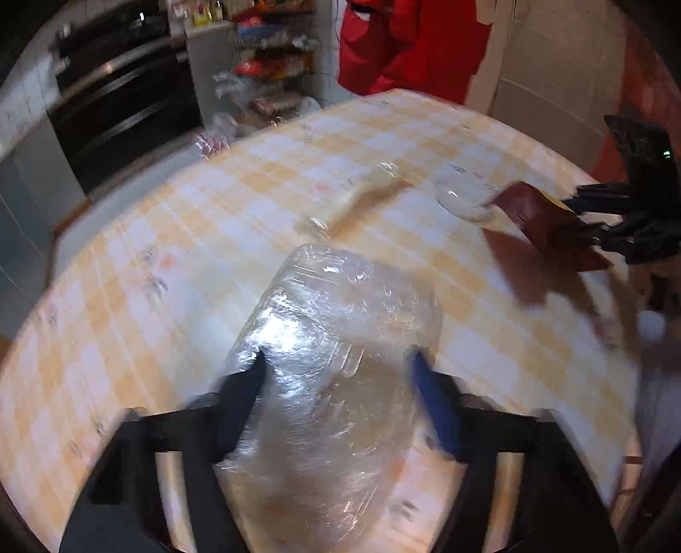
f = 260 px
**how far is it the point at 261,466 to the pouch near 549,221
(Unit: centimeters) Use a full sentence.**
The estimated distance from the pouch near 549,221 to the point at 261,466 is 24.5 centimeters.

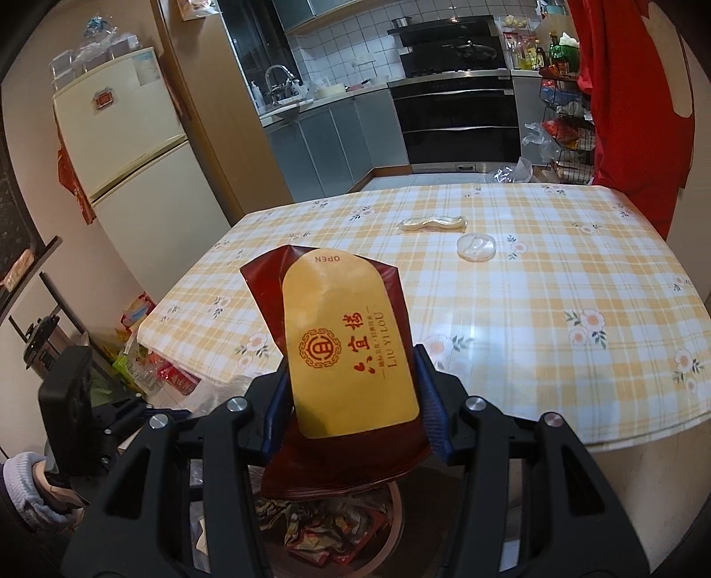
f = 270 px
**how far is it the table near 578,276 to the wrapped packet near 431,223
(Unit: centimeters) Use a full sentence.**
The estimated distance from the wrapped packet near 431,223 to the table near 578,276 is 28.0 centimeters.

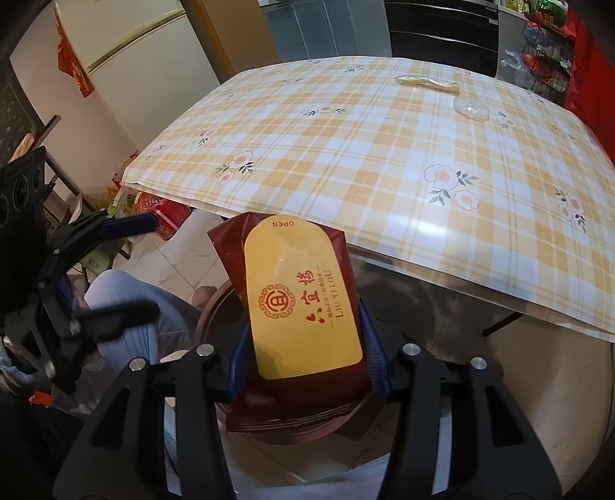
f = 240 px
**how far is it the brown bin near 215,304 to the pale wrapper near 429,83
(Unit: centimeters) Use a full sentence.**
The estimated distance from the pale wrapper near 429,83 to the brown bin near 215,304 is 53.2 centimeters.

